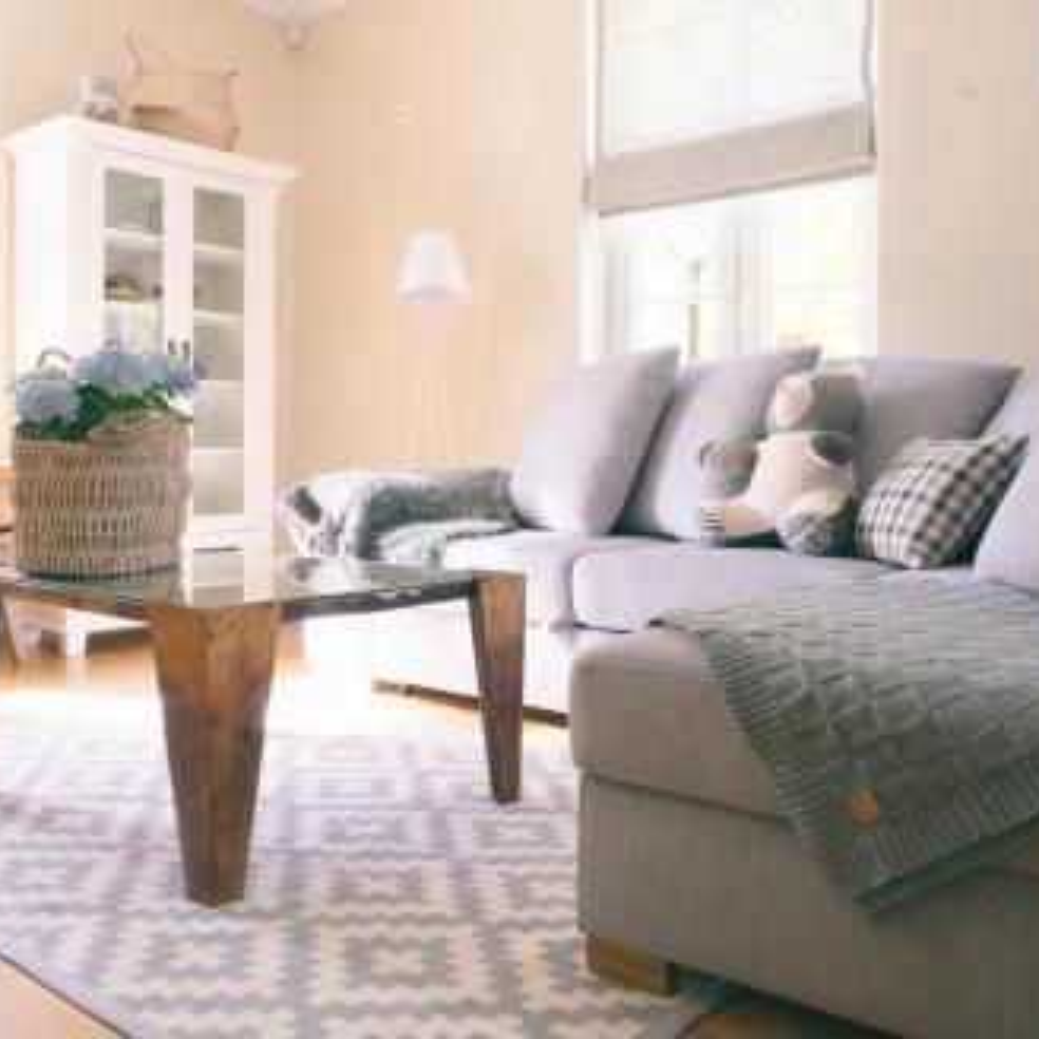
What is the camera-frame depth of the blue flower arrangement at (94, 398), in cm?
214.3
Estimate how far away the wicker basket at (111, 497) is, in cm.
214.3
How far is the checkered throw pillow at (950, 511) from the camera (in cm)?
242.4
